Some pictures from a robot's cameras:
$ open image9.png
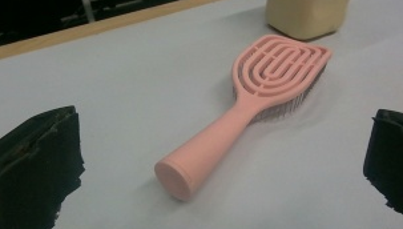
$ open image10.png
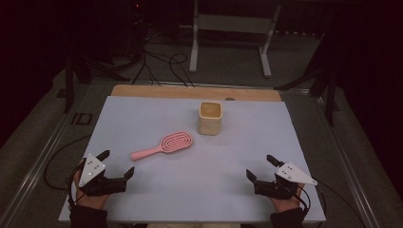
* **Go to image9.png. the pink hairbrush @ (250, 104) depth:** 237 millimetres
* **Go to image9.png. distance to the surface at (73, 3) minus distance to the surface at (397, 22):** 1138 millimetres
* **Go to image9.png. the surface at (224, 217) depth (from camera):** 190 millimetres
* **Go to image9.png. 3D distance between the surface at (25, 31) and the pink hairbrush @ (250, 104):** 1781 millimetres
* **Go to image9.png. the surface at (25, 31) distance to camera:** 1600 millimetres
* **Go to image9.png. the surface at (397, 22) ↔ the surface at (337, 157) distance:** 286 millimetres
